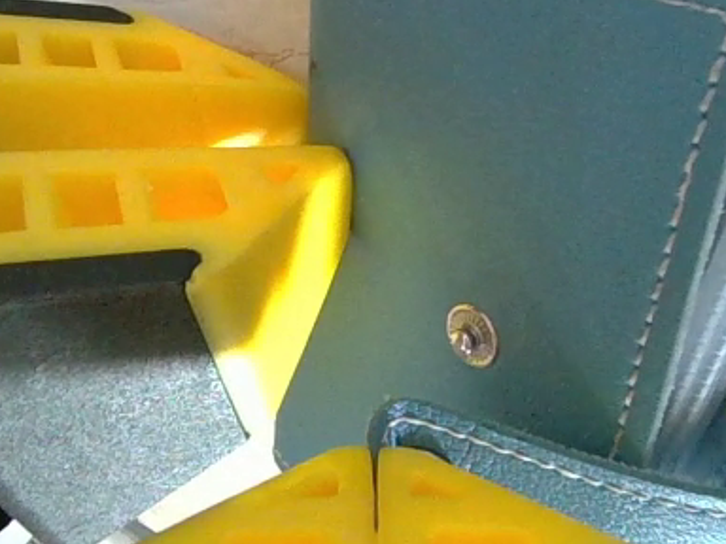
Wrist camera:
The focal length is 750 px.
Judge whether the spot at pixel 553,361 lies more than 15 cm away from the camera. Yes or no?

no

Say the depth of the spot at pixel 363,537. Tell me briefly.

Around 7.1 cm.

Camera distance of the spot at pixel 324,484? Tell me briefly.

Its depth is about 8.3 cm.

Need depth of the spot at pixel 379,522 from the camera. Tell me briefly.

The camera is 7.4 cm from the spot at pixel 379,522.

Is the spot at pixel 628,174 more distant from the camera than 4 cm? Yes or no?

yes

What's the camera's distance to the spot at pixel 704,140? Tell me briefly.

About 7.2 cm.

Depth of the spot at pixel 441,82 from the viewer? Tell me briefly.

I'd estimate 9.4 cm.

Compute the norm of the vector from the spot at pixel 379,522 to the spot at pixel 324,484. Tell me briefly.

It comes to 1.1 cm.

